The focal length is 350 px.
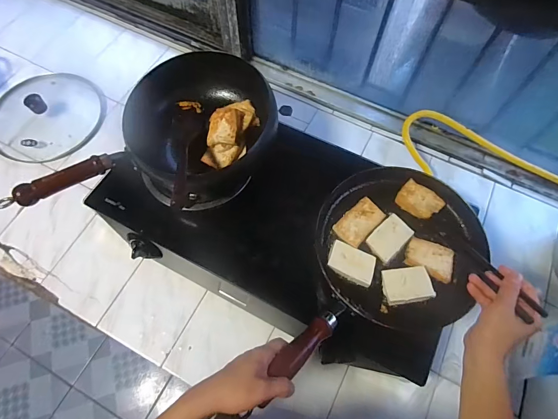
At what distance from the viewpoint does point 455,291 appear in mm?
574

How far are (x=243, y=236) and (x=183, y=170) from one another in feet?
0.559

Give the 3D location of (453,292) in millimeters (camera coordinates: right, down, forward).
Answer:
(289, 137, 574)

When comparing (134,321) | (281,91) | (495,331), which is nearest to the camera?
(495,331)

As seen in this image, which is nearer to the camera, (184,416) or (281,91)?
(184,416)

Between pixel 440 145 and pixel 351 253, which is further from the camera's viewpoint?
pixel 440 145

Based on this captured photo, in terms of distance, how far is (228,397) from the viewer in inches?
15.36

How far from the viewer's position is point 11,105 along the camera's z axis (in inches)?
32.35

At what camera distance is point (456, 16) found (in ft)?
2.190

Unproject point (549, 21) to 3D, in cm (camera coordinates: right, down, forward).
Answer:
(44.8, -31.1, 57.5)

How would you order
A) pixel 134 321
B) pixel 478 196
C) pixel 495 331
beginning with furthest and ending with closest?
pixel 478 196 → pixel 134 321 → pixel 495 331

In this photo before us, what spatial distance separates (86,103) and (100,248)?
1.237ft

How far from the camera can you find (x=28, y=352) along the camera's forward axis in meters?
1.260

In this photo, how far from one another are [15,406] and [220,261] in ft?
3.658

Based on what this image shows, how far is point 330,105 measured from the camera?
34.07 inches

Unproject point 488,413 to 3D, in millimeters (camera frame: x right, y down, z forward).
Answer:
(240, 235, 399)

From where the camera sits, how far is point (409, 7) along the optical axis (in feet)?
2.270

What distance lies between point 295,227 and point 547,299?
1.692ft

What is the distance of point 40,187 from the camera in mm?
528

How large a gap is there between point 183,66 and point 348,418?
28.29 inches

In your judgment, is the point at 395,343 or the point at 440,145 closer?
the point at 395,343

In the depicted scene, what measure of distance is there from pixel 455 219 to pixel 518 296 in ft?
0.651

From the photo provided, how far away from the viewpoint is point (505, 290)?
446 millimetres
